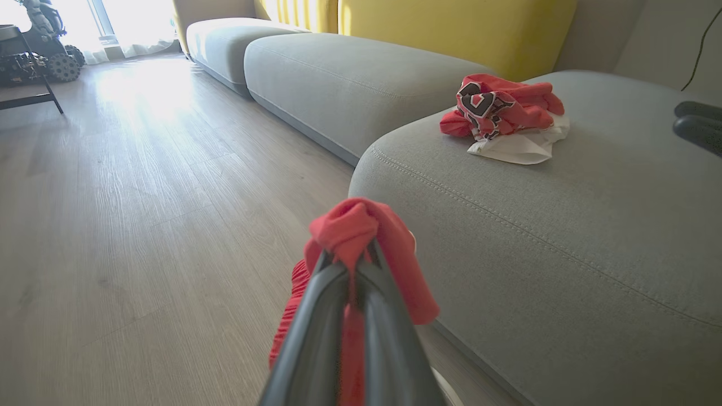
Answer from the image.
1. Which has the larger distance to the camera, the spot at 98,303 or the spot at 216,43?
The spot at 216,43.
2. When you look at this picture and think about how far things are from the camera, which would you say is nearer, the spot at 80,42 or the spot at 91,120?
The spot at 91,120.
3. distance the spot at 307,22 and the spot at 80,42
Roughly 2.50 m.
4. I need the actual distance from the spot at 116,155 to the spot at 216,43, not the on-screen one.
Roughly 0.95 m.
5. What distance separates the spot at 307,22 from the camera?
Roughly 1.86 m.
